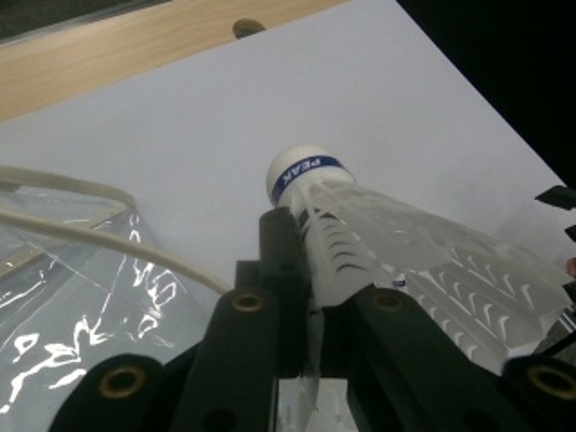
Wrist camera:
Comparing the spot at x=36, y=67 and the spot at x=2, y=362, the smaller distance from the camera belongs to the spot at x=2, y=362.
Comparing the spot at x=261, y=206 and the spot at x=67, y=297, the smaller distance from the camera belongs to the spot at x=67, y=297.
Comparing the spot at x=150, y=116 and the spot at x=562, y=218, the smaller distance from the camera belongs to the spot at x=150, y=116.
